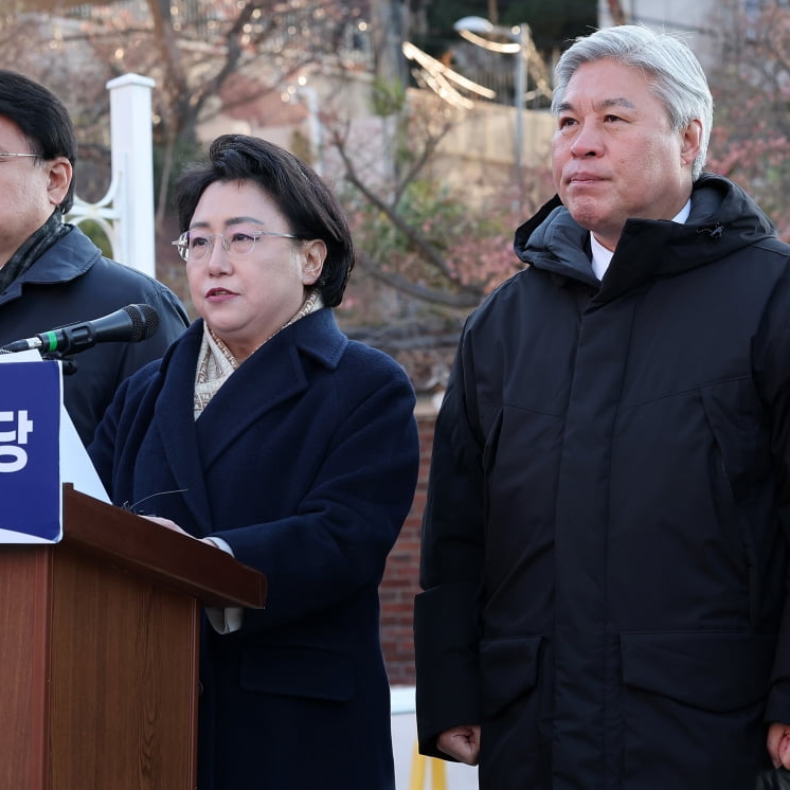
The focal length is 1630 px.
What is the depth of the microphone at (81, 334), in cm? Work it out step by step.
Opposite edges: (6, 351), (150, 306)
Real span across the line of sight: about 23.6 cm
Span in pixels = sqrt((150 - 6)^2 + (351 - 306)^2) = 151 px
Depth = focal length * real span / span in pixels = 1630 * 23.6 / 151 = 254.8 cm
